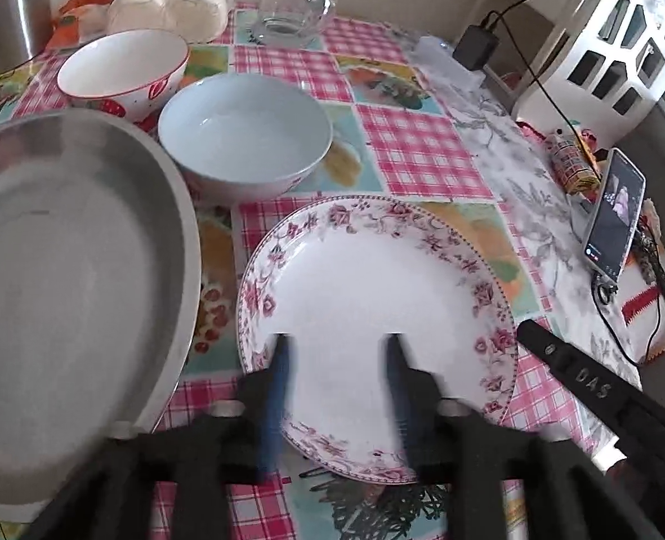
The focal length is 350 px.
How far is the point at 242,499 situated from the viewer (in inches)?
5.84

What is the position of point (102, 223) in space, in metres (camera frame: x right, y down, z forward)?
(-0.132, -0.025, 0.165)

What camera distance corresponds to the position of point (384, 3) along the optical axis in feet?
1.659

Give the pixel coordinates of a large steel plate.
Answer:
(27, 285)

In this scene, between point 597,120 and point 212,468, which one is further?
point 597,120

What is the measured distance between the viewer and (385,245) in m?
0.242

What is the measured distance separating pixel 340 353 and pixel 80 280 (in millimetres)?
154

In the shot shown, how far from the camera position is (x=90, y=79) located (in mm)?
211

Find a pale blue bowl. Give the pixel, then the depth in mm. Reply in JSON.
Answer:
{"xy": [246, 139], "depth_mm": 234}

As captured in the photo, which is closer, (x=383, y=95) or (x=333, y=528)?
(x=333, y=528)

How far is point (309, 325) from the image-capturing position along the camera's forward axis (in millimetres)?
204

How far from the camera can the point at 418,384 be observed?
0.090 metres

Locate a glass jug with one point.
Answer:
(294, 1)

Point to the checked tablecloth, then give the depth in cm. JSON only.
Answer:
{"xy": [421, 150], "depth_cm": 32.6}

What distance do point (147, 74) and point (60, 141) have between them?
0.403 feet

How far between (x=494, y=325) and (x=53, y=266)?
28.2 centimetres

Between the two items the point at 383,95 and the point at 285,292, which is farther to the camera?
the point at 383,95

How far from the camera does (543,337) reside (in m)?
0.177

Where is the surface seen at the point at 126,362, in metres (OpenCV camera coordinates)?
(-0.098, 0.045, 0.140)

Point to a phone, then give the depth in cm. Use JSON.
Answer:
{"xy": [612, 218], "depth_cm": 31.2}

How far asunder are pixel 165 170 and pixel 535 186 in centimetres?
40.3

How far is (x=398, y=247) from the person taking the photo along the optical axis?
0.244m
